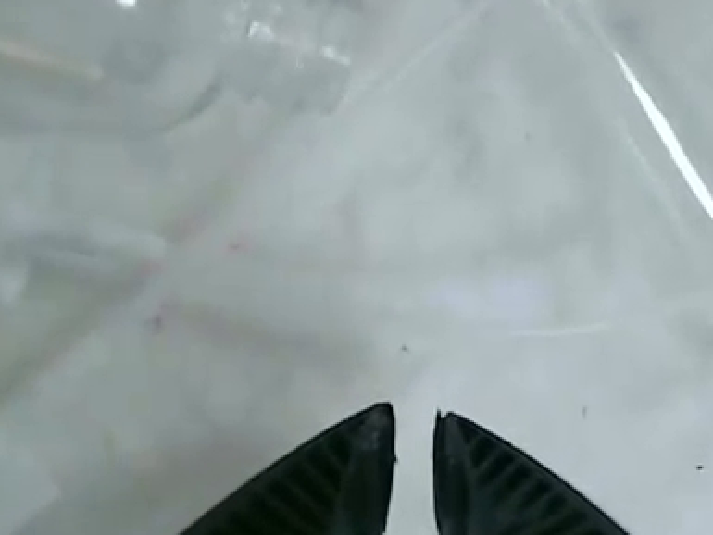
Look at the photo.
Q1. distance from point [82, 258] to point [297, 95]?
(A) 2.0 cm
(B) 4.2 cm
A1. B

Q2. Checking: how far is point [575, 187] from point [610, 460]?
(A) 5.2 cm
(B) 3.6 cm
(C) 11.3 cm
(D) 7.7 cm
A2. A

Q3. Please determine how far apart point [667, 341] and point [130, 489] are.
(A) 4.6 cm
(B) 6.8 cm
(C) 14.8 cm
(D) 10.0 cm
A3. D

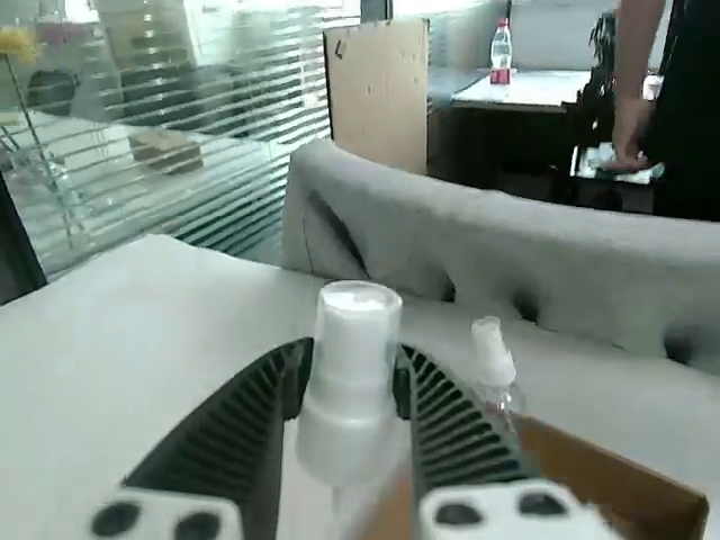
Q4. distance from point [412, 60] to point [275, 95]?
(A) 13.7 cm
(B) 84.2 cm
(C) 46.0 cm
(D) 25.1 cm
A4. C

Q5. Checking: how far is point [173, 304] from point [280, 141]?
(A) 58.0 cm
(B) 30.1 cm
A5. A

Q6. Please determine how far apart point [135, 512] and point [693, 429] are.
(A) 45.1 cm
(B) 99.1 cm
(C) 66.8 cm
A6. A

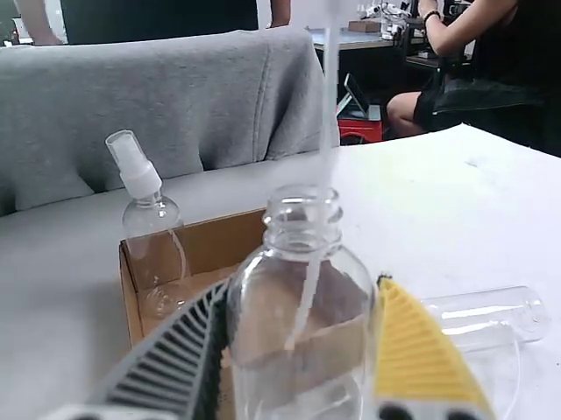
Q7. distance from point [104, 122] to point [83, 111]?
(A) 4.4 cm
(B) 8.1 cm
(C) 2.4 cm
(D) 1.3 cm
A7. C

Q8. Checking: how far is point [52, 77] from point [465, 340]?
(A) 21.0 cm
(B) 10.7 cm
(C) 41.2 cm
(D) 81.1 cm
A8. C

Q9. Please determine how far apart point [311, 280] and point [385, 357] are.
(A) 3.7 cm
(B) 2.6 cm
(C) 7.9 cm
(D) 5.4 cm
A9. B

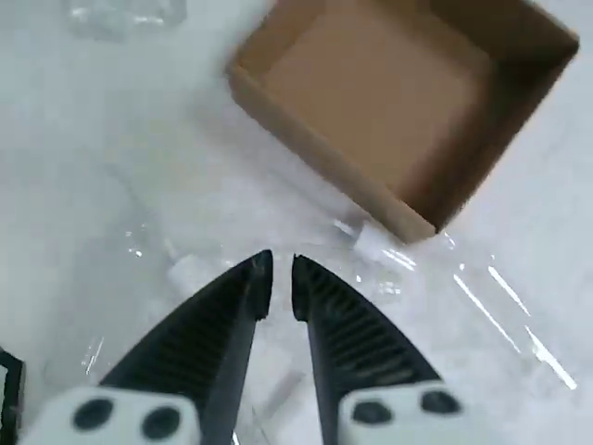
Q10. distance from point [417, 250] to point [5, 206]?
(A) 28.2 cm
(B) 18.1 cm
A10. A

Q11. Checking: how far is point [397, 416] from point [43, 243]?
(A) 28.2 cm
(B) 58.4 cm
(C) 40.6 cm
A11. A

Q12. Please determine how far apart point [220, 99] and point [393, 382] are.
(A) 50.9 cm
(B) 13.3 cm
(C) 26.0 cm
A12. C

